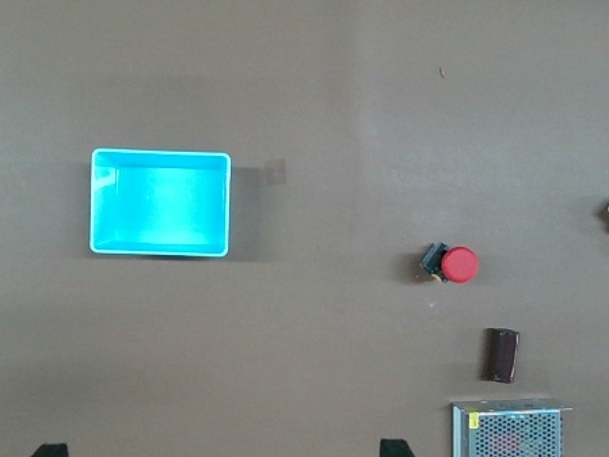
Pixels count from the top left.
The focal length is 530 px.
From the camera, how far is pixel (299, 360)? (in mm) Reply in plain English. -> The z-distance from the camera to pixel (299, 360) is 624 millimeters.
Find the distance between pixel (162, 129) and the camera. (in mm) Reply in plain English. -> Relative to the camera, pixel (162, 129) sits at a depth of 606 millimeters.
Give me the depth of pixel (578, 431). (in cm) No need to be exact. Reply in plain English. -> Seen from the camera, pixel (578, 431) lies at a depth of 66 centimeters.
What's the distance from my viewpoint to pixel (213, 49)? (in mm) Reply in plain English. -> The range from the camera to pixel (213, 49) is 613 millimeters.
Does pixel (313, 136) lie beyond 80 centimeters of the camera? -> nope
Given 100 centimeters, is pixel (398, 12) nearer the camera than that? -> yep
